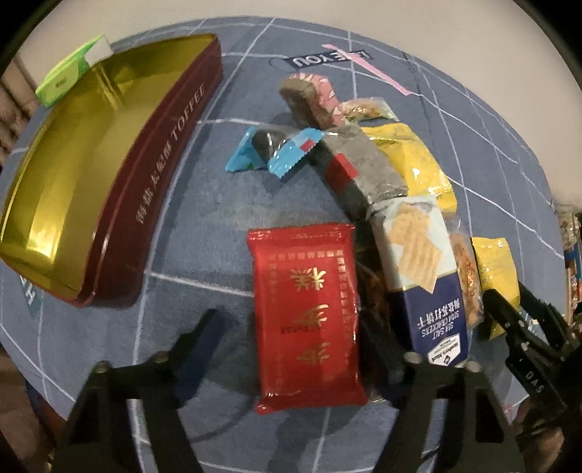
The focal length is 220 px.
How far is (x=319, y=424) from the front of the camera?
0.352 ft

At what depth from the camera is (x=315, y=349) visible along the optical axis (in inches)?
3.88

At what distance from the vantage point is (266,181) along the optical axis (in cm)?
14.2

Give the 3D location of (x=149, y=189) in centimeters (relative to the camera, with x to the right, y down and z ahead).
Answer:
(-8.2, -3.6, 11.1)

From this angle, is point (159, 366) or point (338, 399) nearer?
point (159, 366)

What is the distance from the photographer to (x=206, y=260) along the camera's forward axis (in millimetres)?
126

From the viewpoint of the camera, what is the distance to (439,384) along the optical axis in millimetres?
53

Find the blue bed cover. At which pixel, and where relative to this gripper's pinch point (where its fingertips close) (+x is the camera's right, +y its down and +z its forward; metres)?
(204,226), offset (-0.051, -0.050, 0.000)

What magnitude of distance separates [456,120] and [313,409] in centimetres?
35.4

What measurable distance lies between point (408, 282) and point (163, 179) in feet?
0.509

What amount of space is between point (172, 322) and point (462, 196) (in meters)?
0.259

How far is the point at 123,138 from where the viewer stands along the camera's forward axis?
0.139 meters

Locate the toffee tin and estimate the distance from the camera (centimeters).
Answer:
[109, 171], 13.1 centimeters

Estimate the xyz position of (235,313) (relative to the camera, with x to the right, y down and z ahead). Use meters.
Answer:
(-0.029, 0.035, 0.121)

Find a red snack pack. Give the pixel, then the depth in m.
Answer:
[307,317], 0.102 m

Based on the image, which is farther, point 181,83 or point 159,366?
point 181,83

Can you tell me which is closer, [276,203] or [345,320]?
[345,320]

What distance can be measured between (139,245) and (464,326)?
0.199 m

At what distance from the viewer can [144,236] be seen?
11.6 cm

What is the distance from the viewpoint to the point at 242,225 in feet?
0.437
